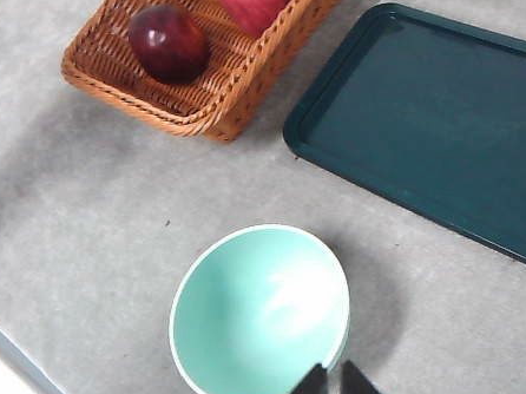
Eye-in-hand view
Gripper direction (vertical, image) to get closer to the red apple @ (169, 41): up.
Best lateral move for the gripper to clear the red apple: right.
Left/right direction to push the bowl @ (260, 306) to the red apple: left.
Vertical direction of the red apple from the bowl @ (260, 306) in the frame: up
